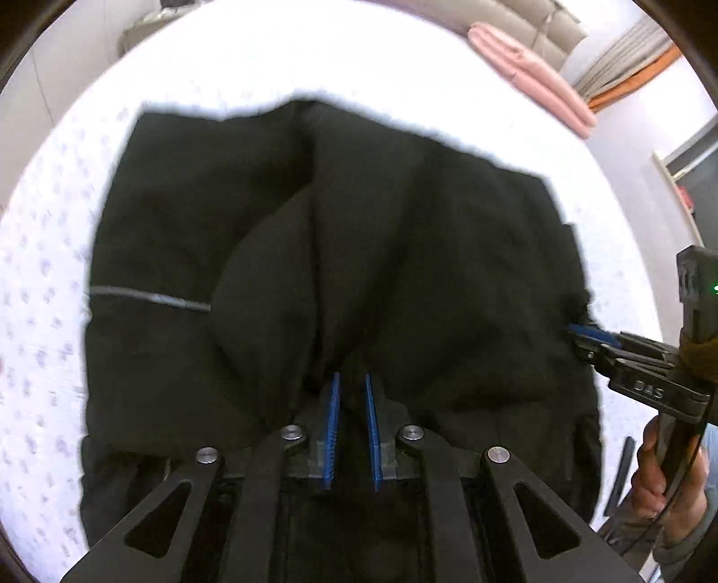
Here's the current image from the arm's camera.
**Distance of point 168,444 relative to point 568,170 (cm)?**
They're about 81.5 cm apart.

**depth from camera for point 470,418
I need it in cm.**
14.1 cm from the camera.

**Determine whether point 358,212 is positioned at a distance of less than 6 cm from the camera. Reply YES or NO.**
NO

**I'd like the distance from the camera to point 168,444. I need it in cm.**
Somewhere near 9.0 cm.

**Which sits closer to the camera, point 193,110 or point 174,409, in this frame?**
Point 174,409.

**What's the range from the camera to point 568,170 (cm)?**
I'd say 46.5 cm.

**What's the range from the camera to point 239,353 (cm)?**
It's roughly 10.9 cm from the lens.

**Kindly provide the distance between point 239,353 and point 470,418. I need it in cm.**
They're about 12.7 cm apart.

